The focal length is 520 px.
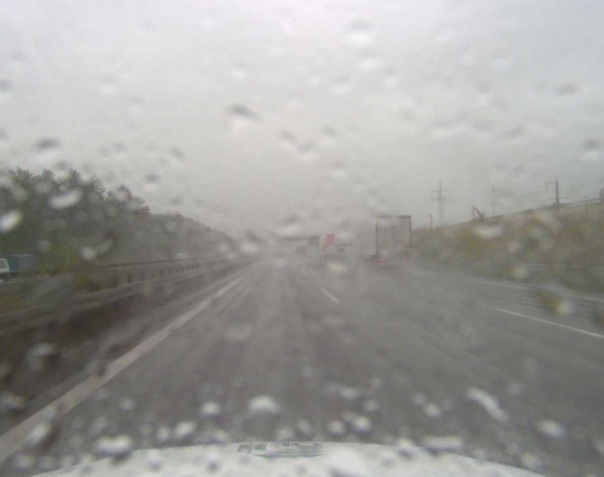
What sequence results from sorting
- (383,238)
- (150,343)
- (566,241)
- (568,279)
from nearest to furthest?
(150,343) < (568,279) < (566,241) < (383,238)

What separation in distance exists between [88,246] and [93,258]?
37cm

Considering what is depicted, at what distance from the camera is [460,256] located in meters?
36.4

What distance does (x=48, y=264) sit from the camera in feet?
31.2

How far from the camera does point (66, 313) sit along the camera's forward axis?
9018 mm

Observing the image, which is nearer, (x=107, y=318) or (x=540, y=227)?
(x=107, y=318)

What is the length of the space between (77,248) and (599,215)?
3332cm

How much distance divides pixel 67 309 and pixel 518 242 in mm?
32421

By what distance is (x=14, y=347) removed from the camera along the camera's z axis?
7.74m

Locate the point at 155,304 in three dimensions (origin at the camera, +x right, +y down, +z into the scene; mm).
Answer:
(-4474, 1948, 15250)

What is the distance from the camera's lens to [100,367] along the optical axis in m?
6.62

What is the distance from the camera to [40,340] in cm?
813

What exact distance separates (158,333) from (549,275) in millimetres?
20149

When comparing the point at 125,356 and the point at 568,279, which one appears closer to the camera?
the point at 125,356

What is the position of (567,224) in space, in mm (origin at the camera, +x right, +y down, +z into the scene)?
(17561, -886, 35752)

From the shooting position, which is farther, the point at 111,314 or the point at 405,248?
the point at 405,248

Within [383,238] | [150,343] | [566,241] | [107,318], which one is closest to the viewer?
[150,343]

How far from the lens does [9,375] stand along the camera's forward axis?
21.2 ft

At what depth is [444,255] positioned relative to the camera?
122 ft

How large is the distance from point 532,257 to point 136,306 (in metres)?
26.6

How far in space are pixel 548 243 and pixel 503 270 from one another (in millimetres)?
6185

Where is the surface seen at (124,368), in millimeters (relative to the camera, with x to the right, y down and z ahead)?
(-2389, 1708, 6712)

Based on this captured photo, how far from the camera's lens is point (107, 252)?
39.7 feet
